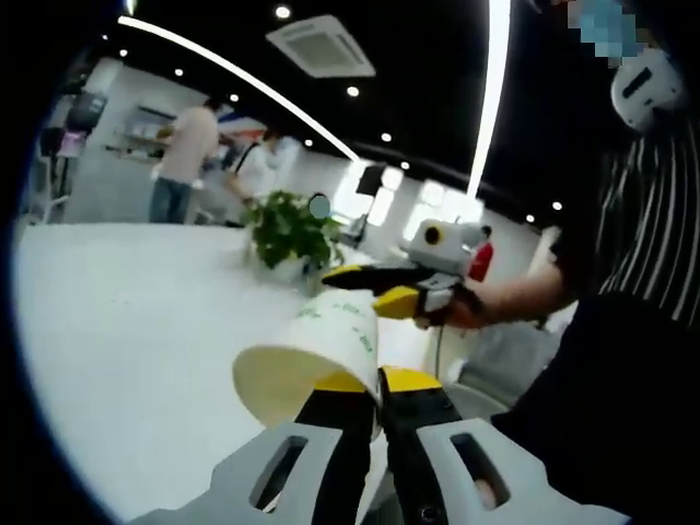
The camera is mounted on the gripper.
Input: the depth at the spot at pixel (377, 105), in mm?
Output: 3236 mm.
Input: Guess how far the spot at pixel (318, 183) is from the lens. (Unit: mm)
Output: 5787 mm.
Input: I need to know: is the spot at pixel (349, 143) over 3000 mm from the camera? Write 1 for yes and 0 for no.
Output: 1
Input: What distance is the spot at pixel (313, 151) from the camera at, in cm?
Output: 580.0 cm.
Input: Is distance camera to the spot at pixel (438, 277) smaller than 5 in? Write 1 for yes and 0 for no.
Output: 0
